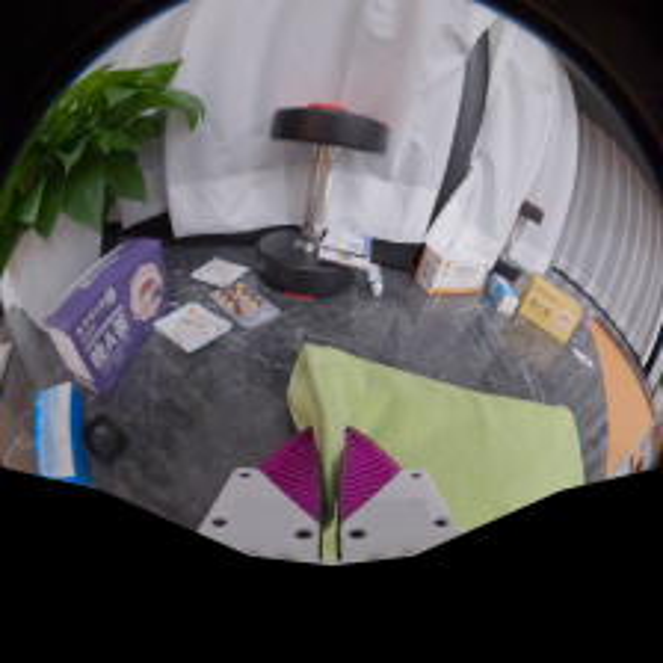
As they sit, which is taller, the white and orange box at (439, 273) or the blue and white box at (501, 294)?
The white and orange box is taller.
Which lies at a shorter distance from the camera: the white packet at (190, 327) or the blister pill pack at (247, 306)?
I'd say the white packet.
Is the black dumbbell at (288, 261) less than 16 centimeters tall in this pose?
No
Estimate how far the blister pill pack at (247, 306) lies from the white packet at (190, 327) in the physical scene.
Around 8.2 centimeters.
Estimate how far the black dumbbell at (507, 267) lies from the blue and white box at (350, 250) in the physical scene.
Close to 58.7 centimeters.
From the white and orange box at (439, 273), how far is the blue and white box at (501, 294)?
Roughly 18.6 centimeters.
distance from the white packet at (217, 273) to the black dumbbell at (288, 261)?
Somewhere around 12.8 centimeters.
